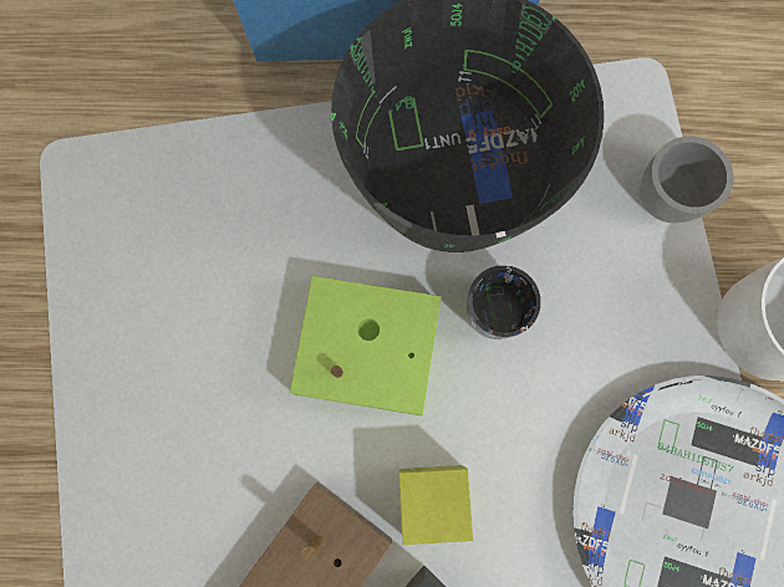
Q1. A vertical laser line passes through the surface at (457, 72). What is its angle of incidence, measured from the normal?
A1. 78°.

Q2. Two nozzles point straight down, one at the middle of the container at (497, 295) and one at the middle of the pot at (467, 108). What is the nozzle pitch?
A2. 5 inches.

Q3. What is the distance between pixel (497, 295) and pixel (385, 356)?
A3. 4 inches.

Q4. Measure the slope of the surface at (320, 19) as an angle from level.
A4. 90°.

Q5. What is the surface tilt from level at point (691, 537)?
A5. 0°.

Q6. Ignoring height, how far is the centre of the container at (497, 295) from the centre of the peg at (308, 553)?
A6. 8 inches.

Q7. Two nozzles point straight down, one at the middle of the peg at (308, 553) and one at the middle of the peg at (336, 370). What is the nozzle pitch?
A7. 4 inches.

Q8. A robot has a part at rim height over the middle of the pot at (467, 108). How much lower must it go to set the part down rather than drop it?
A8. 4 inches.

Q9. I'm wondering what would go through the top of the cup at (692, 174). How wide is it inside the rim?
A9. 2 inches.

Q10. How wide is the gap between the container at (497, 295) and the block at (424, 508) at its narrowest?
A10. 4 inches.

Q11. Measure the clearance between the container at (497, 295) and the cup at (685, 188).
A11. 4 inches.

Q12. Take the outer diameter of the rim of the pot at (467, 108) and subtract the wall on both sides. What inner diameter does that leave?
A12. 7 inches.

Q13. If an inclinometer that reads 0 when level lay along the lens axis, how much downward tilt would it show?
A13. 79°.

